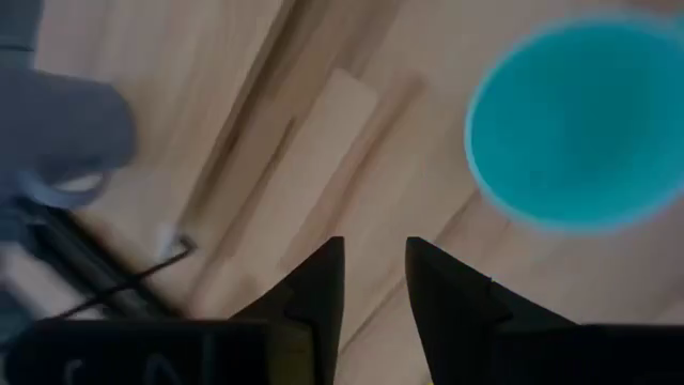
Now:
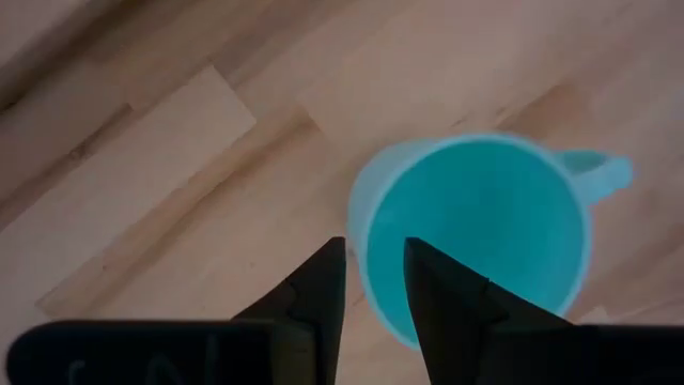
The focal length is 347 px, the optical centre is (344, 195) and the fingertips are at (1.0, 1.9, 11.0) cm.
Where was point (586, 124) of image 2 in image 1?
out of view
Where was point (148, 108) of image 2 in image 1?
[306, 114]
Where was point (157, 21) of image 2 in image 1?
[296, 52]
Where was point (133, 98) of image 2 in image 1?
[296, 111]
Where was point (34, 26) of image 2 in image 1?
[237, 86]
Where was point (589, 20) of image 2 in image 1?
out of view
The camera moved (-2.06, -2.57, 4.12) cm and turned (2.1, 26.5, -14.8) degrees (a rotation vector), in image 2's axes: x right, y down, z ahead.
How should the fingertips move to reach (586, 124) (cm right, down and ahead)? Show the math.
Match in image 1: out of view, so can't triangulate
Depth ≈ 21.9 cm
Right of the camera = (x - centre x) × depth / focal length = (586 - 344) × 21.9 / 347 = 15.3 cm
Down from the camera = (y - centre y) × depth / focal length = (124 - 195) × 21.9 / 347 = -4.5 cm
Offset = (right, down, depth) - fingertips = (15.3, -4.5, 21.9) - (1.0, 1.9, 11.0) = (14.3, -6.4, 10.9) cm
Between the fingers? no
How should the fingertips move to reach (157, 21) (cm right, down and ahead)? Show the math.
Match in image 1: (296, 52)
Lens distortion: small
Corrected for the turn = (296, 52) rotated by (-2.1, -26.5, 14.8) degrees = (158, 13)
Shift in y = 13 - 21 = -8 px, too small to triangulate
Depth ≈ 18.5 cm
Right of the camera ≈ -10.1 cm
Down from the camera ≈ -9.4 cm
Offset = (right, down, depth) - fingertips = (-10.1, -9.4, 18.5) - (1.0, 1.9, 11.0) = (-11.1, -11.3, 7.5) cm
Between the fingers? no
